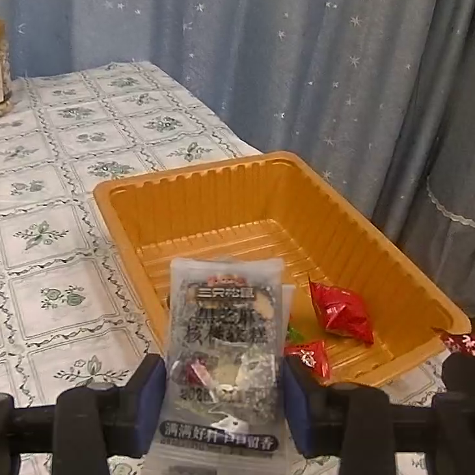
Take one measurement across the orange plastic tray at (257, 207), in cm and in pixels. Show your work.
Real size ≈ 27.2 cm
Edge pixels: (106, 225), (444, 294)
Size in pixels = √((444 - 106)² + (294 - 225)²) = 345 px
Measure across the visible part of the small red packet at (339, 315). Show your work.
Real size ≈ 3.6 cm
Edge pixels: (334, 333), (348, 290)
Size in pixels = √((348 - 334)² + (333 - 290)²) = 45 px
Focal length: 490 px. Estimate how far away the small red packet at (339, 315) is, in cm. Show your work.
Distance = focal length × real size / size in pixels = 490 × 3.6 / 45 = 39.2 cm
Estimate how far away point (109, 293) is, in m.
0.409
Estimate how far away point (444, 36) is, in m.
1.152
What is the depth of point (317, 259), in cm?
46.0
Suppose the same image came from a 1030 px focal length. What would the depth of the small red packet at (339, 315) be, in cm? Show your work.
Distance = focal length × real size / size in pixels = 1030 × 3.6 / 45 = 82.4 cm
